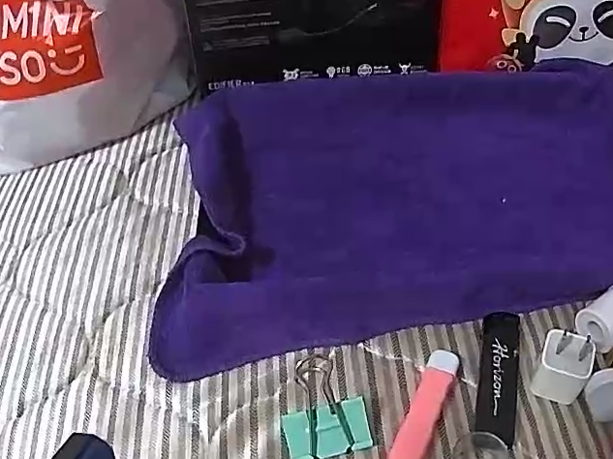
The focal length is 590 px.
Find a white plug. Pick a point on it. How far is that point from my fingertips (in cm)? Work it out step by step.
Where the fingertips would meet: pixel (364, 420), depth ≈ 13.1 cm
White plug: pixel (565, 367), depth ≈ 28.3 cm
Ahead = object depth - fingertip depth = 28.3 - 13.1 = 15.2 cm
Right of the fingertips ≈ 10.0 cm
Down from the fingertips ≈ 1.6 cm
Total distance = sqrt(ahead^2 + right^2 + down^2) = sqrt(15.2^2 + 10.0^2 + 1.6^2) = 18.3 cm
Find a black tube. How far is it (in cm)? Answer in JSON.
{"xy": [500, 386], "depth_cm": 29.4}
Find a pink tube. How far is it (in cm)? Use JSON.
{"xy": [419, 427], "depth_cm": 28.0}
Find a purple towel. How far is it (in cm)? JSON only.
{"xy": [456, 198], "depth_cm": 39.9}
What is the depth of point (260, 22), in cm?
44.6
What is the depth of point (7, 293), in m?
0.353
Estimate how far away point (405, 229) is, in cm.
37.9
